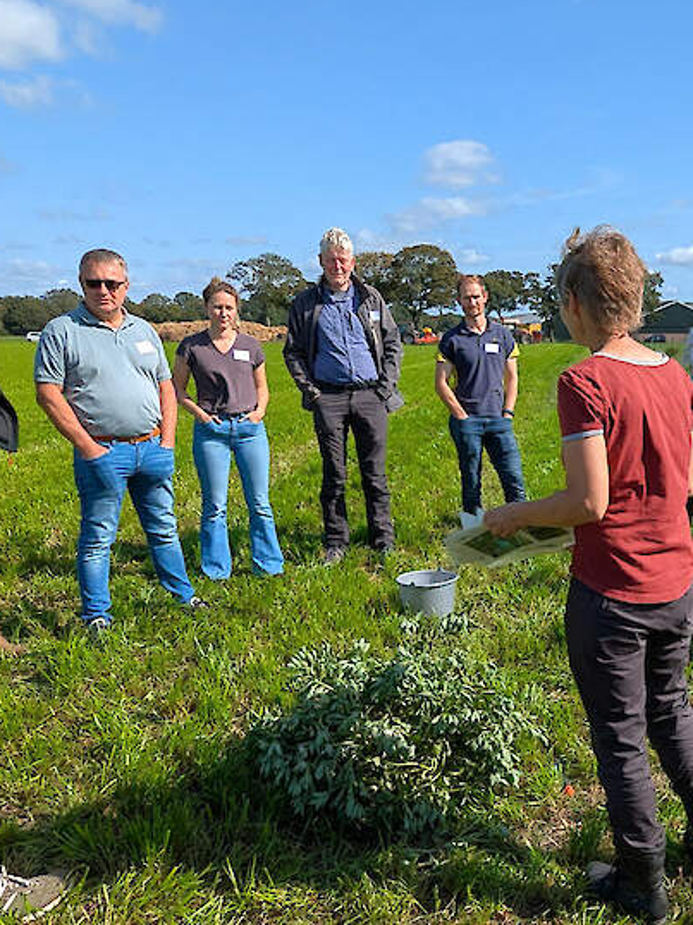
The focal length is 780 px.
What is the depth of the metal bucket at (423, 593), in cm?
477.3
